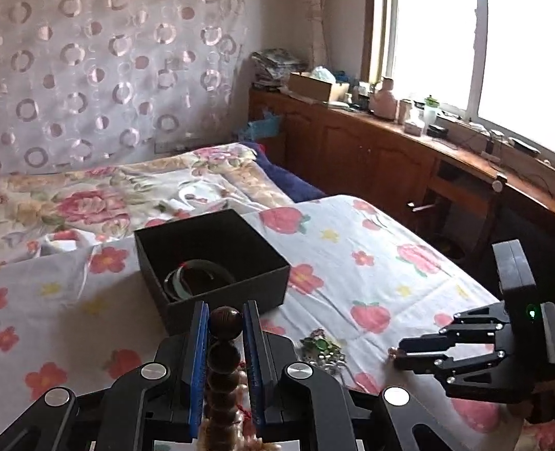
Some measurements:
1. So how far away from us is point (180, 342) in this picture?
9.3 cm, roughly.
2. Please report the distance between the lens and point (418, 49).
168.6 cm, roughly.
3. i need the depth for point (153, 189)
Point (153, 189) sits about 114.9 cm away.
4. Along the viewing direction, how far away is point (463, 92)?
154.7 cm from the camera.
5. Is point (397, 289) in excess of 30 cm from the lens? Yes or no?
Yes.
